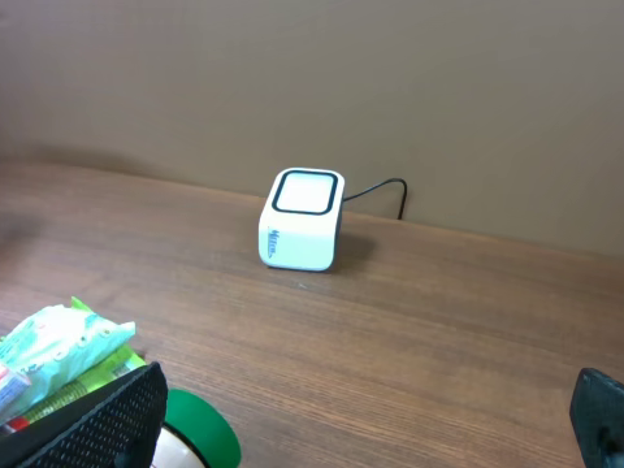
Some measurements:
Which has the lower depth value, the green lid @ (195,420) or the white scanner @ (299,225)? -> The green lid.
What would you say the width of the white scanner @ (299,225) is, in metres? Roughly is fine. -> Around 0.09 metres.
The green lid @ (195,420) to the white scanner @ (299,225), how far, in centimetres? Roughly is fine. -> Around 27 centimetres.
